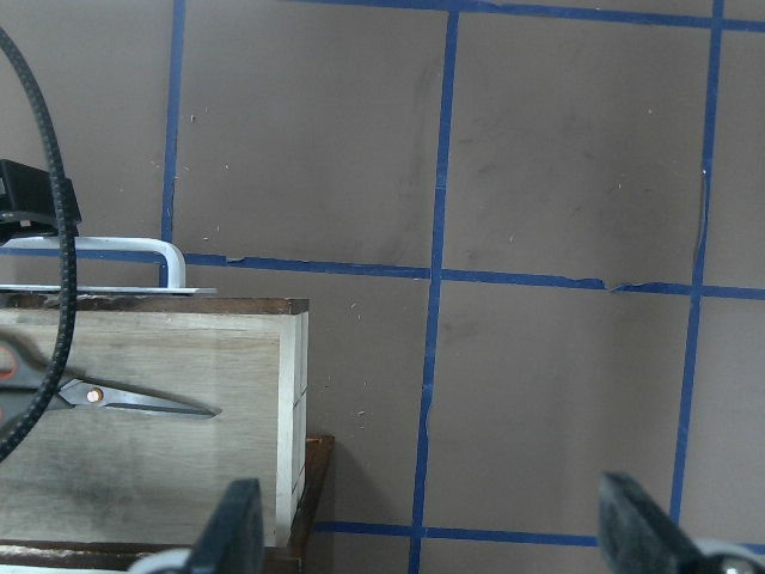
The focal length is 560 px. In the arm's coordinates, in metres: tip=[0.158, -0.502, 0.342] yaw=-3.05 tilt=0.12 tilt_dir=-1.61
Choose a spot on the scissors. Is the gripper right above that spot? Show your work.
Scissors: pixel (22, 376)
Where the gripper would land: (396, 359)
Offset right in the picture ~ -0.253 m
Offset up in the picture ~ 0.009 m (measured in the arm's xy plane; from this camera angle, the point appears below the landing spot)
Picture right, in the arm's axes = (cos(yaw), sin(yaw)) = (cos(-3.05), sin(-3.05)) = (-0.996, -0.091)
Picture up, in the arm's axes = (-sin(yaw), cos(yaw)) = (0.091, -0.996)
Move = offset right * picture right + offset up * picture up = -0.253 * (-0.996, -0.091) + 0.009 * (0.091, -0.996) = (0.253, 0.014) m
New position = tip + move = (0.158, -0.502) + (0.253, 0.014) = (0.411, -0.488) m
Distance to move = sqrt(0.253**2 + 0.014**2) = 0.253 m
Lined up (within 0.02 m)? 0.253 >= 0.02, so no
